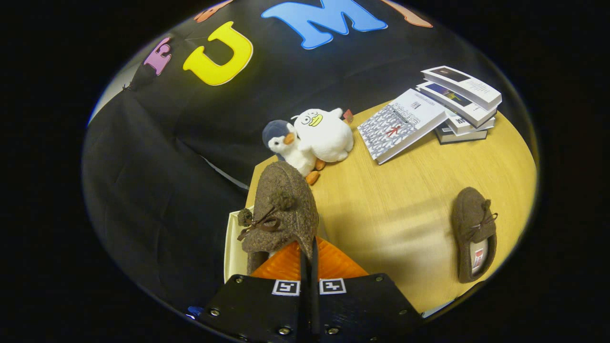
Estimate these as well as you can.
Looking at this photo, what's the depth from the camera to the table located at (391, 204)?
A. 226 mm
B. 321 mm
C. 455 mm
B
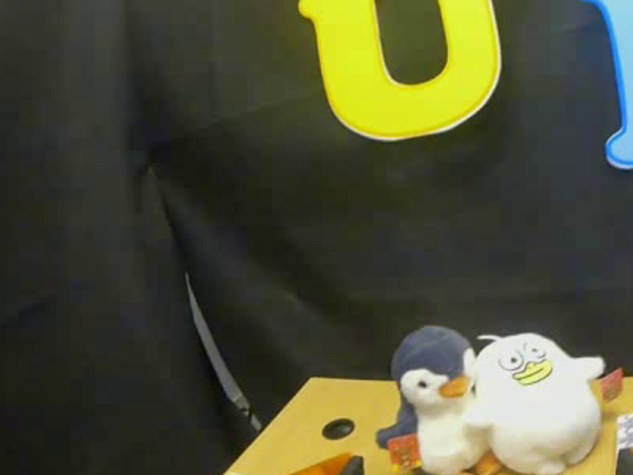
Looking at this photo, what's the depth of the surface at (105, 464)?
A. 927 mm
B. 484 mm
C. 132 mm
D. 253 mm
A
